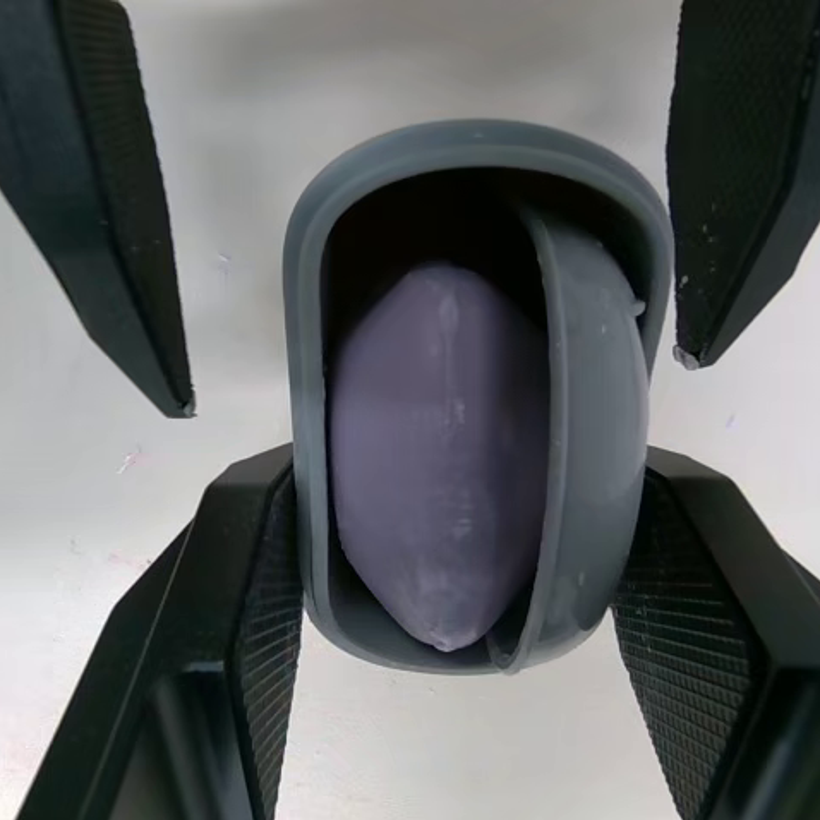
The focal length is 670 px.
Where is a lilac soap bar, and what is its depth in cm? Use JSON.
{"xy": [441, 376], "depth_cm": 6.5}
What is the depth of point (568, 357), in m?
0.064
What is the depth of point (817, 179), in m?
0.071
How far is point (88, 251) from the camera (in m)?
0.069
